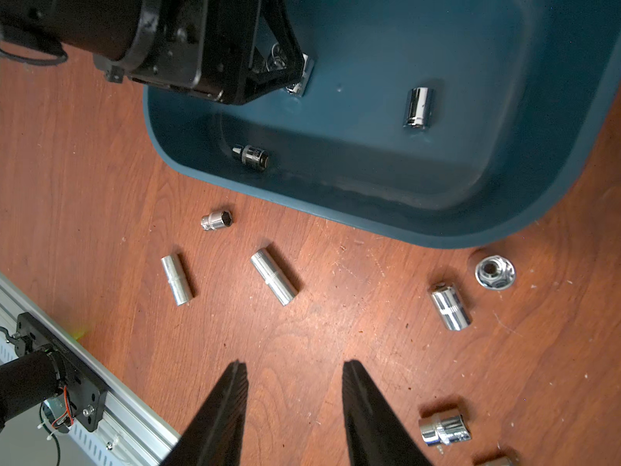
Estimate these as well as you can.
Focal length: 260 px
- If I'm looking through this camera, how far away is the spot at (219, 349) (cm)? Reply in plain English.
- Measured from the camera, the spot at (219, 349) is 25.8 centimetres away.
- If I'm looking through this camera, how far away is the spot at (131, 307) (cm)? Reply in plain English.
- Measured from the camera, the spot at (131, 307) is 29.8 centimetres away.
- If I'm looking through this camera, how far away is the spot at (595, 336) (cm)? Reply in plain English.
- Measured from the camera, the spot at (595, 336) is 16.0 centimetres away.
